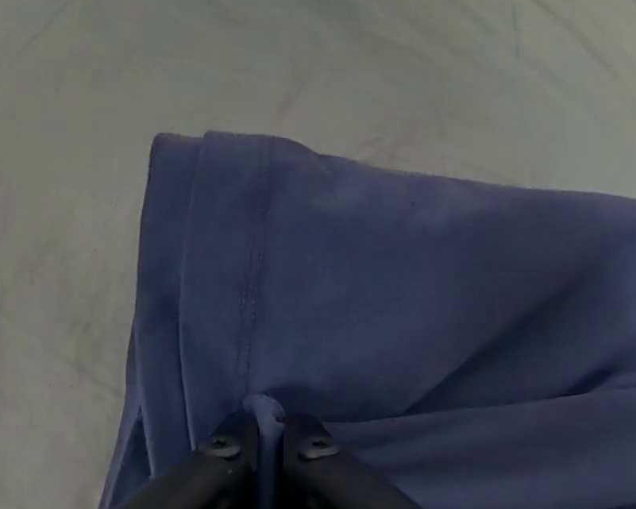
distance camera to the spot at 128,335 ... 123 mm
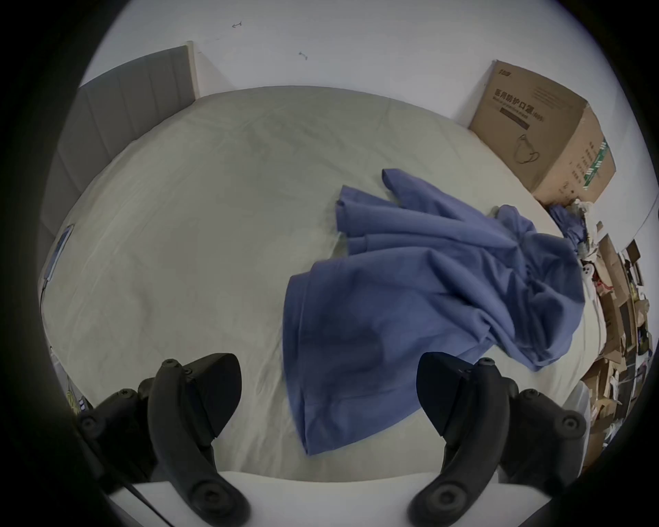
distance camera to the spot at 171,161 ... 254 mm
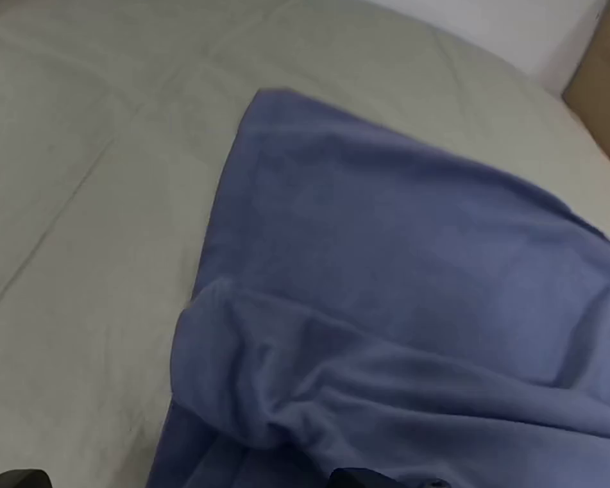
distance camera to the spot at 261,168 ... 217 mm
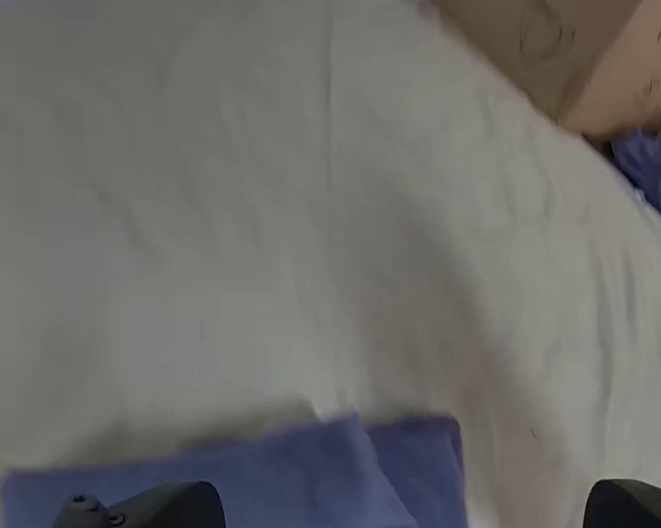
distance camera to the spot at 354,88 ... 482 mm
